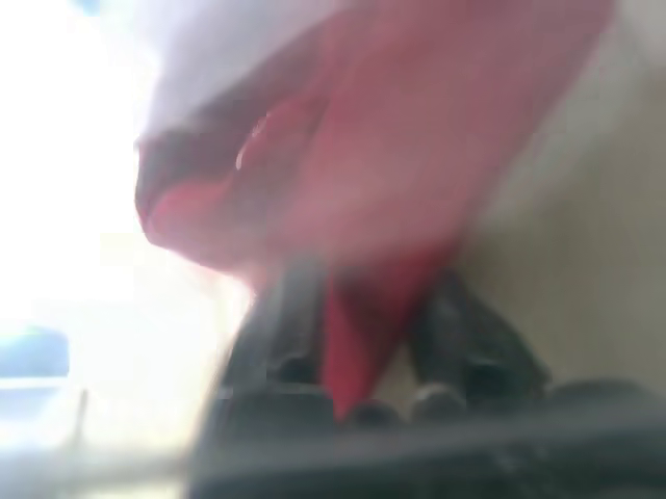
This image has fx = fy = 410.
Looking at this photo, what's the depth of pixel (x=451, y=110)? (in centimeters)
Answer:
11.8 centimeters
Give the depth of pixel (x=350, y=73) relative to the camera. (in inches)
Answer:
5.7 inches
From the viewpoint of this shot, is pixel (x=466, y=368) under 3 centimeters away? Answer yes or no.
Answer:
no
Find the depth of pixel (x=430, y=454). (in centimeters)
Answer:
5.2 centimeters
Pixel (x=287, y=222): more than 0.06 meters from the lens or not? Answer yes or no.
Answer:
yes
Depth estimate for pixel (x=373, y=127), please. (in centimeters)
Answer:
12.2 centimeters
